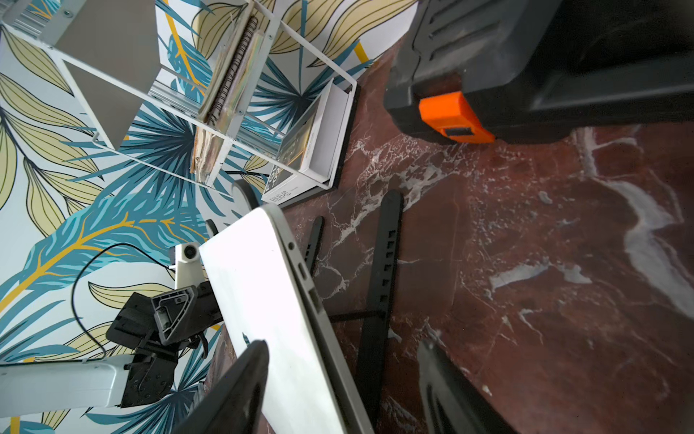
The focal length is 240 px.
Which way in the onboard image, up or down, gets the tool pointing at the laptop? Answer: down
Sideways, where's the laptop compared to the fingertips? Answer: left 2.8 centimetres
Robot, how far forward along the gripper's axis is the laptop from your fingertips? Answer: about 2.4 centimetres
